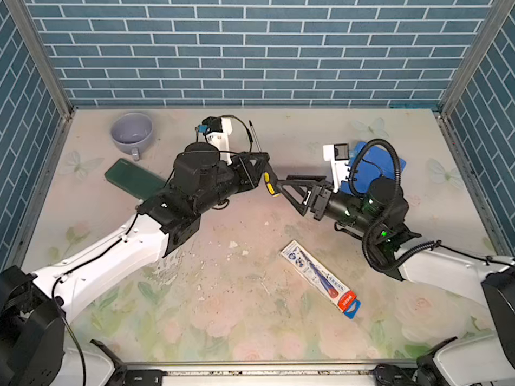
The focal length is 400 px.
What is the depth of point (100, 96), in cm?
124.4
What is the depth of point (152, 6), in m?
1.002
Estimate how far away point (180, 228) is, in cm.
59.9
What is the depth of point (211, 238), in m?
0.959
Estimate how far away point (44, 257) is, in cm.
92.6
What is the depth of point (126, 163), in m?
1.069
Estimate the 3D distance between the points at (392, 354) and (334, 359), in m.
0.118
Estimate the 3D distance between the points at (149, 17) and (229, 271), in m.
0.662
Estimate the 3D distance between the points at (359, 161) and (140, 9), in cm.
65.8
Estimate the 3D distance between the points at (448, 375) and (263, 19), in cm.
83.7
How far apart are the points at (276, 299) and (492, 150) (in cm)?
69.1
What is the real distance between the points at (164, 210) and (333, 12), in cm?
69.3
